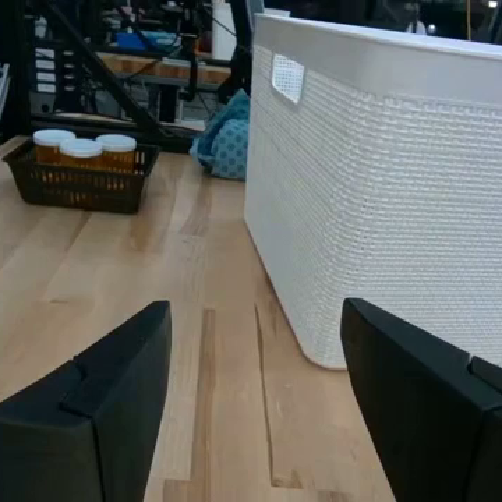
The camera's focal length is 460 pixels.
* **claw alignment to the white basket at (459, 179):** Right 4.7 inches; up 0.2 inches
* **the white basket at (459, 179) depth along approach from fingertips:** 5.9 inches
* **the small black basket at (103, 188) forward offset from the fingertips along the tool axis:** 15.0 inches
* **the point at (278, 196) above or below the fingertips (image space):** Above
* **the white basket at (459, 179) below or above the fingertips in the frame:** Above
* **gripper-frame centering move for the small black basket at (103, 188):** Left 5.4 inches; down 2.1 inches
